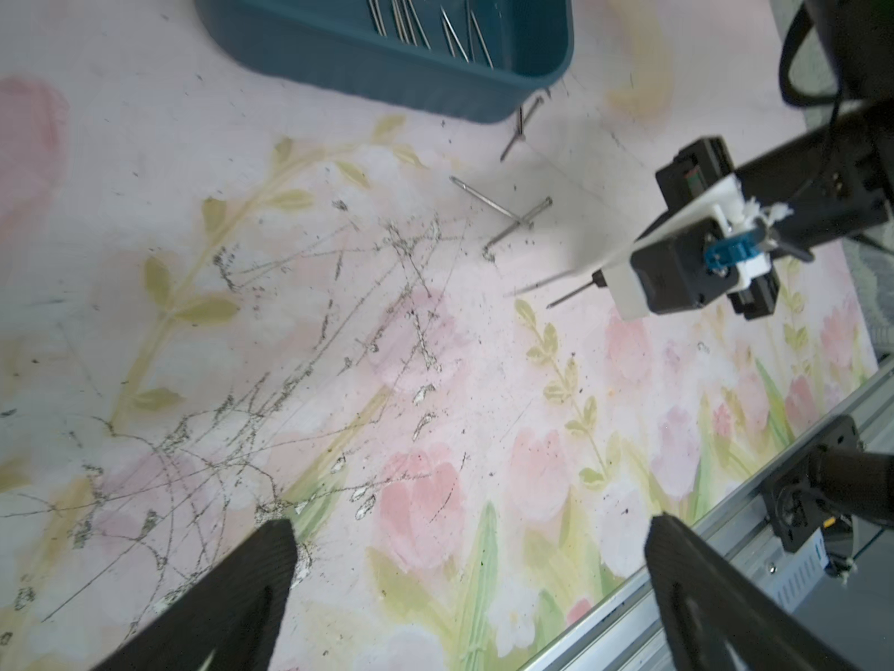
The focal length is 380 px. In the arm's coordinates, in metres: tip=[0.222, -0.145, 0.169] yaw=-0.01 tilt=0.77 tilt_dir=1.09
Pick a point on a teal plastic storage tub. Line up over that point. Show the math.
Teal plastic storage tub: pixel (315, 43)
Spot straight below the gripper: (370, 461)
Gap right in the image ≈ -0.048 m
Gap up in the image ≈ 0.211 m
Image right, in the arm's axes = (cos(yaw), sin(yaw)) = (cos(-0.01), sin(-0.01)) = (1.000, -0.010)
Image up, in the arm's axes = (-sin(yaw), cos(yaw)) = (0.010, 1.000)
Move = gap right × image right + gap up × image up = -0.048 × (1.000, -0.010) + 0.211 × (0.010, 1.000) = (-0.046, 0.211) m
New position = tip + move = (0.222, -0.145) + (-0.046, 0.211) = (0.176, 0.066) m
Length of the move = √((-0.046)² + 0.211²) = 0.216 m
Lined up already (within 0.02 m)? 0.216 ≥ 0.02, so no
